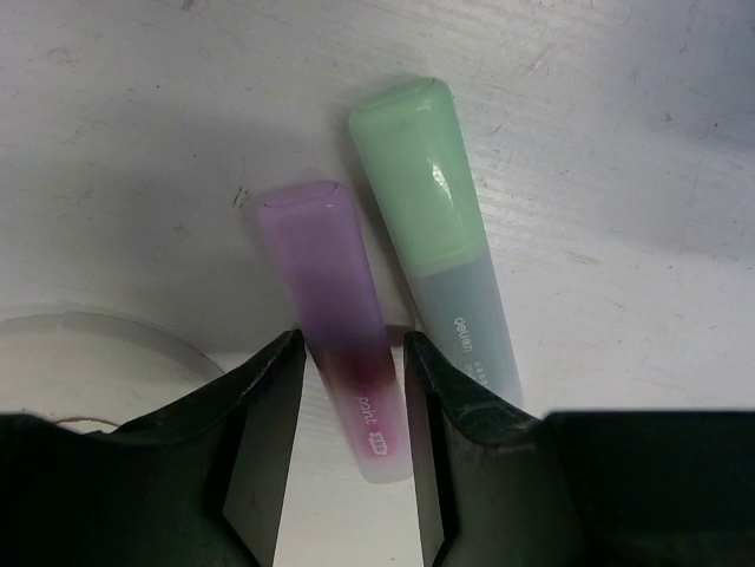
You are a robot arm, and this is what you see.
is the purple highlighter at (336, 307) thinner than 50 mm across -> yes
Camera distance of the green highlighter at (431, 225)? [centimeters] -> 11.5
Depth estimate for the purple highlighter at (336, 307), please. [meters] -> 0.127
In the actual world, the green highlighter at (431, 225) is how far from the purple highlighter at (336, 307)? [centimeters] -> 3.4
